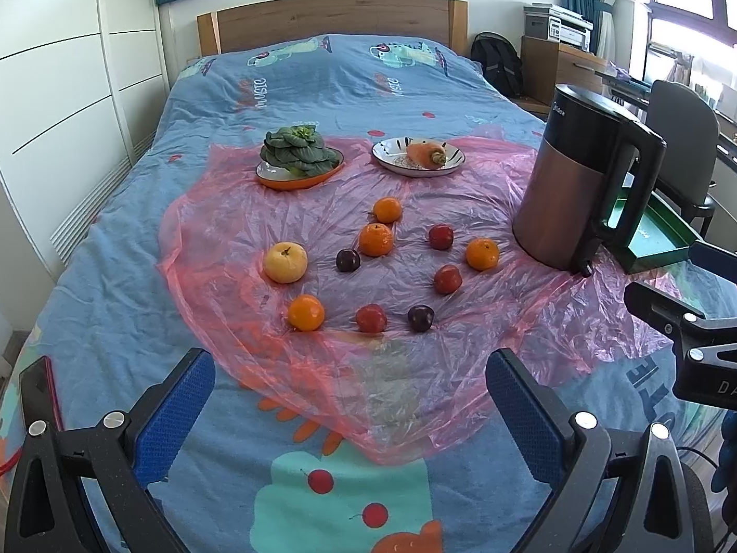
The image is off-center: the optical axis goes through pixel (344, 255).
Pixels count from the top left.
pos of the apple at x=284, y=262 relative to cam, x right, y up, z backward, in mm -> [-74, -5, -372]
